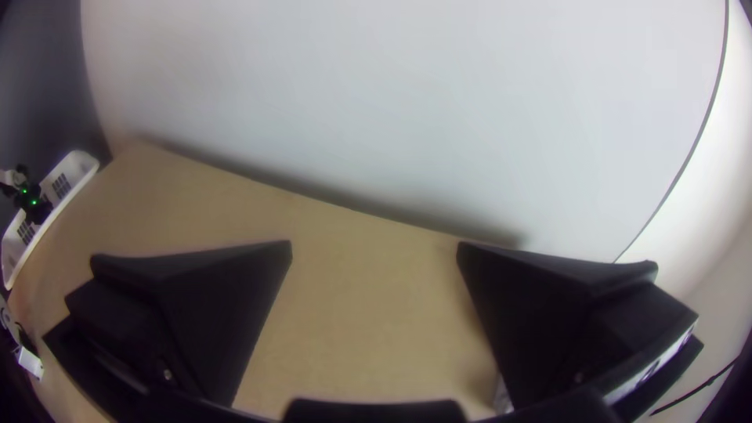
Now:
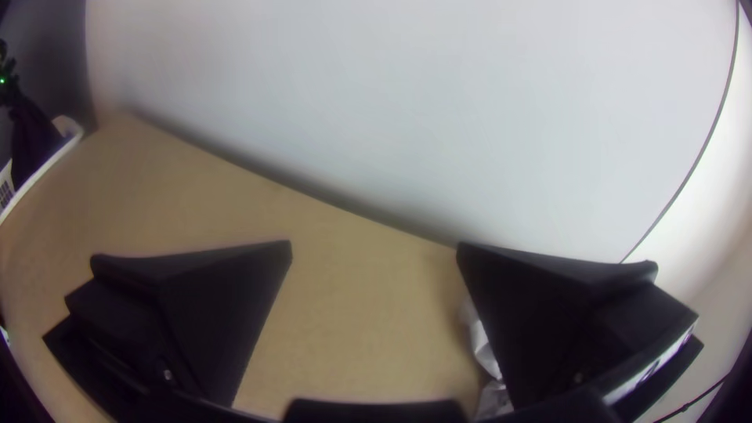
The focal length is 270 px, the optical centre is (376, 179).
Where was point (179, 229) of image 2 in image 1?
[197, 243]
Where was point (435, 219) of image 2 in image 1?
[444, 211]
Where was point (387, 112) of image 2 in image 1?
[385, 111]
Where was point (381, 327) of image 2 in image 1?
[395, 320]
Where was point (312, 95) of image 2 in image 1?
[311, 103]
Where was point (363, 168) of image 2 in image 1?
[369, 168]
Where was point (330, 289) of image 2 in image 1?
[343, 287]
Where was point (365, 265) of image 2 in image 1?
[376, 262]
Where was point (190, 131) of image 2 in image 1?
[200, 148]
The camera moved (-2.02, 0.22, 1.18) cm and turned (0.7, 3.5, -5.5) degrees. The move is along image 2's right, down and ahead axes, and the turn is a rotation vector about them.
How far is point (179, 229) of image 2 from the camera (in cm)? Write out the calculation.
Same point in image 1: (197, 243)
Lens distortion: too large to triangulate
Estimated depth ≈ 33.8 cm
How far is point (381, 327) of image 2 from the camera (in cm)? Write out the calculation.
Same point in image 1: (395, 320)
Lens distortion: too large to triangulate
Estimated depth ≈ 31.9 cm
